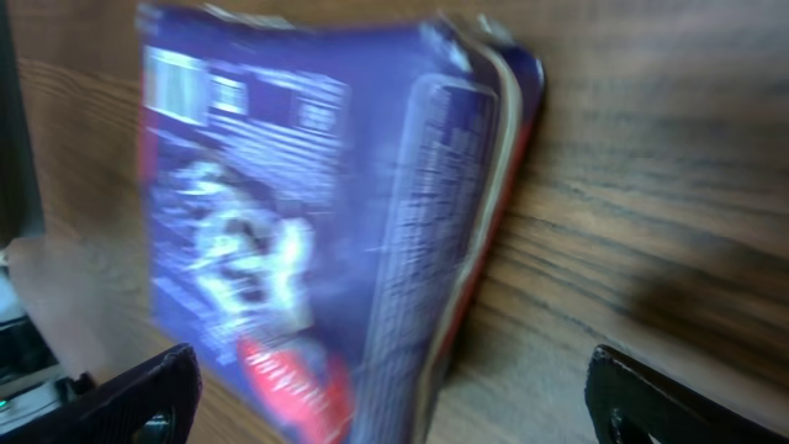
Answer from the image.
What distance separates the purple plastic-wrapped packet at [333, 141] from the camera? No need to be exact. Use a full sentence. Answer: The camera is 92 mm from the purple plastic-wrapped packet at [333, 141].
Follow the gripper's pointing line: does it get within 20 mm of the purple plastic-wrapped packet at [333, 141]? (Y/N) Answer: N
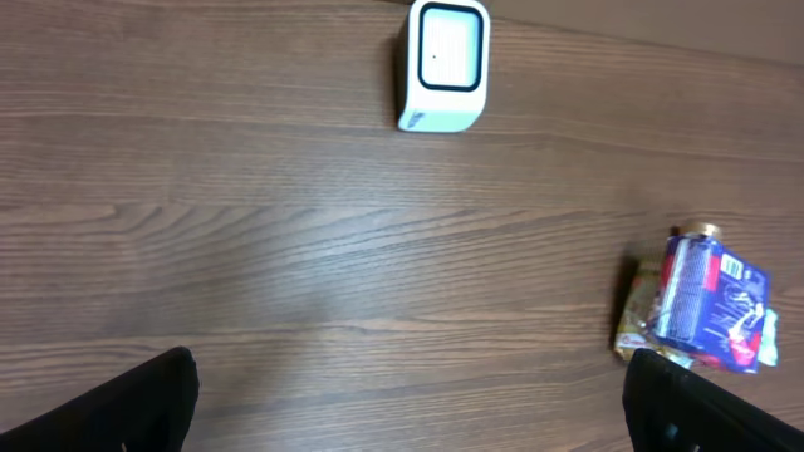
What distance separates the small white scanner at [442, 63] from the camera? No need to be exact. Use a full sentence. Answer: The camera is 421 mm from the small white scanner at [442, 63].
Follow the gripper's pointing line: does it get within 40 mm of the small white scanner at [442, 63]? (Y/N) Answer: N
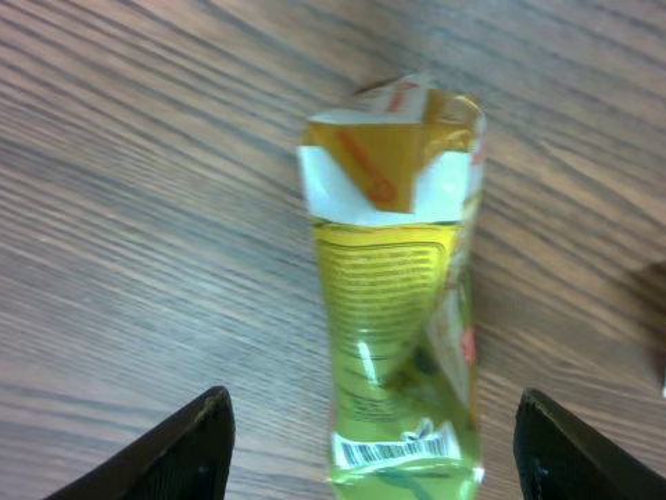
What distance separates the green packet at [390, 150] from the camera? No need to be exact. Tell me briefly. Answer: The camera is 94 mm from the green packet at [390, 150].
